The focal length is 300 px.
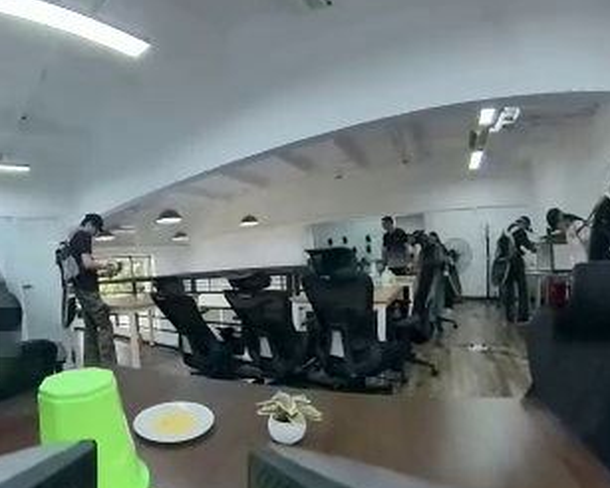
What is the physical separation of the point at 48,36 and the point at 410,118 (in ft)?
11.302

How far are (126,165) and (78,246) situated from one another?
83.59 inches

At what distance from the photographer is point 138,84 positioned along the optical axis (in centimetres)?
334.6

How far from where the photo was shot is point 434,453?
1.397 ft

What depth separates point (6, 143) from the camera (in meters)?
3.262

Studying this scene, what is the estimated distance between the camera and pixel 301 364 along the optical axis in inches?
77.79

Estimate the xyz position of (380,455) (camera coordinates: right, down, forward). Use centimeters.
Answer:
(14.1, 31.2, 42.1)

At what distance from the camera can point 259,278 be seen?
1751mm

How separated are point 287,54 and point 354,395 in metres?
3.039

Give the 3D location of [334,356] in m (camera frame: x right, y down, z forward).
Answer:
(0.211, 0.681, 1.865)

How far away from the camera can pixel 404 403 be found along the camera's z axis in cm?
60.2

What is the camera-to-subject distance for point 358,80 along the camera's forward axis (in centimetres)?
257.1

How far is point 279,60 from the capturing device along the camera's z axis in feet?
9.313

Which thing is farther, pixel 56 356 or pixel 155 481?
pixel 56 356

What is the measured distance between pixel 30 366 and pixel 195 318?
1383mm

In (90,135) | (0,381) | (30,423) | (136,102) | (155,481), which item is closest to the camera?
(155,481)

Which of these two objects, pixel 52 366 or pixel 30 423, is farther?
pixel 52 366

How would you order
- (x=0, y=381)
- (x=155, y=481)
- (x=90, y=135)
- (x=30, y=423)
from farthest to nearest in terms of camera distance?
(x=90, y=135) → (x=0, y=381) → (x=30, y=423) → (x=155, y=481)

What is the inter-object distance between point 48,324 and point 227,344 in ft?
14.054

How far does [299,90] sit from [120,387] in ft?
9.354

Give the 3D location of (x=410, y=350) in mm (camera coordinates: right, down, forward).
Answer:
(724, 665, 2015)

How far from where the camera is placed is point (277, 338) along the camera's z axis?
1.962 m
